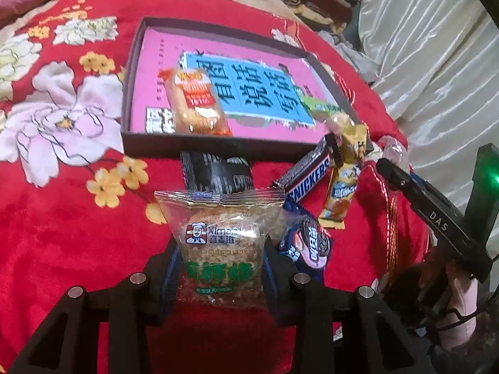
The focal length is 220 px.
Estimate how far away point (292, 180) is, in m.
0.186
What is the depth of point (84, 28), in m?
0.198
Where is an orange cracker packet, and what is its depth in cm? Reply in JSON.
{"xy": [199, 102], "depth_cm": 17.9}
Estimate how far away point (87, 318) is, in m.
0.055
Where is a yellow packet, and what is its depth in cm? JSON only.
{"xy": [344, 180], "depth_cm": 19.5}
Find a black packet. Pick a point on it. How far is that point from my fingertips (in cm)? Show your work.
Where the fingertips would meet: pixel (222, 237), depth ≈ 13.1 cm
Black packet: pixel (216, 172), depth ≈ 14.9 cm
Forward = object depth - fingertip depth = 14.9 - 13.1 = 1.8 cm
Right of the fingertips ≈ -0.4 cm
Down from the fingertips ≈ -4.1 cm
Distance = √(forward² + right² + down²) = √(1.8² + (-0.4)² + (-4.1)²) = 4.5 cm
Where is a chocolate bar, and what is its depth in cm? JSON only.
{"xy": [307, 172], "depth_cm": 18.4}
